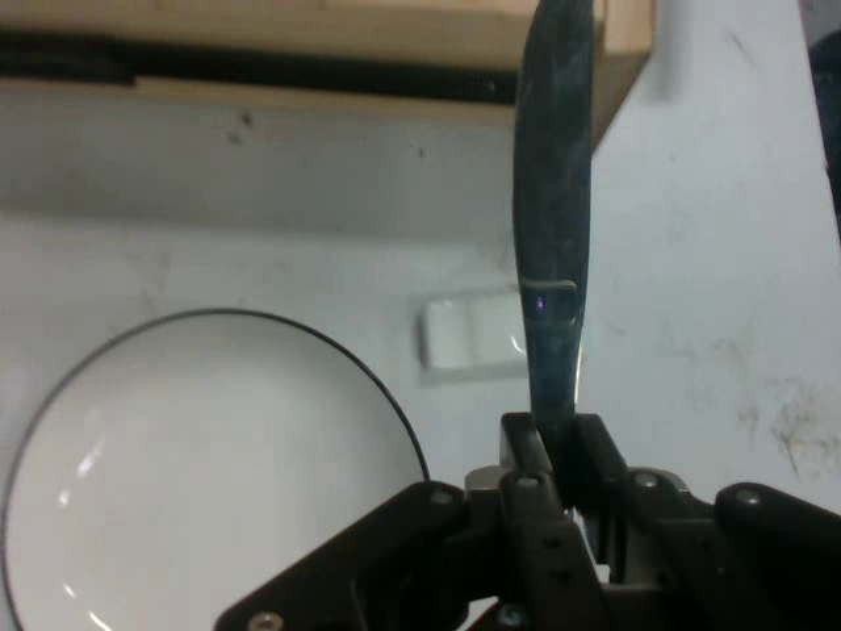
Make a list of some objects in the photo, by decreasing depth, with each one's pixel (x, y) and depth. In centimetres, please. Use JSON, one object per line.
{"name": "white plate", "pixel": [191, 459], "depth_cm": 34.8}
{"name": "white rectangular block", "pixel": [464, 335], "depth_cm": 34.2}
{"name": "wooden box", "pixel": [423, 58], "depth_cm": 29.5}

